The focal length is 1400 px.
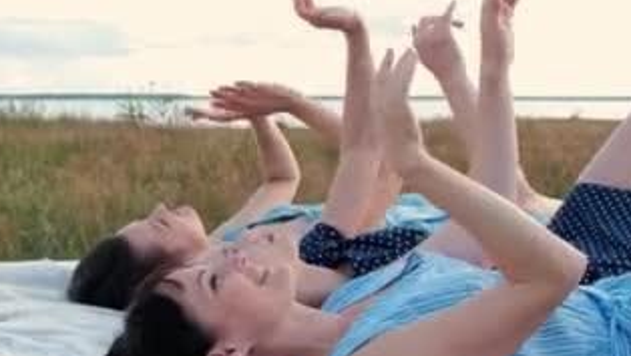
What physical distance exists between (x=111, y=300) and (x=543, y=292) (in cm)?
181

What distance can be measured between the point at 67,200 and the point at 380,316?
3.18 m

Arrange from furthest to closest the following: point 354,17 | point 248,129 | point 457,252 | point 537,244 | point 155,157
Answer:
point 248,129
point 155,157
point 354,17
point 457,252
point 537,244

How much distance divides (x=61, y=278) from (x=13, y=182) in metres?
2.27

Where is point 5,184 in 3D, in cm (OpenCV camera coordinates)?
(-150, 3, 669)

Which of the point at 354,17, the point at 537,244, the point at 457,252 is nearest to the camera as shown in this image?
the point at 537,244

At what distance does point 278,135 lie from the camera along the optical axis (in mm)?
5589

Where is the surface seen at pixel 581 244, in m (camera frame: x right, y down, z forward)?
(0.75, 0.19, 4.03)

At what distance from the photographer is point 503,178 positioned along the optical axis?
4.05 m

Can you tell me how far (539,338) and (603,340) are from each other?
0.48ft

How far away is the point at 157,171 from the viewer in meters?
7.35

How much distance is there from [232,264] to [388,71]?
670mm

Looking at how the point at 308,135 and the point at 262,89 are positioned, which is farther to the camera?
the point at 308,135

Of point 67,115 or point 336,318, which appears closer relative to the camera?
point 336,318

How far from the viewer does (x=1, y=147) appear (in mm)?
8495

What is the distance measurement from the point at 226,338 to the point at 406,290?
0.44m

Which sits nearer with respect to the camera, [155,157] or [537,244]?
[537,244]

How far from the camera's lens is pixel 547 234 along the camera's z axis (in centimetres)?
288

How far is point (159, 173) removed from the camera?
7.33 metres

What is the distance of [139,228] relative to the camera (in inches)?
176

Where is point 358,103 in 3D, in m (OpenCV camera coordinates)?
(0.15, -0.26, 4.87)

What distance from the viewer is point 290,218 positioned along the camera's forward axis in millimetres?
5090

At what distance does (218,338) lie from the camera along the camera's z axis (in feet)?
10.5
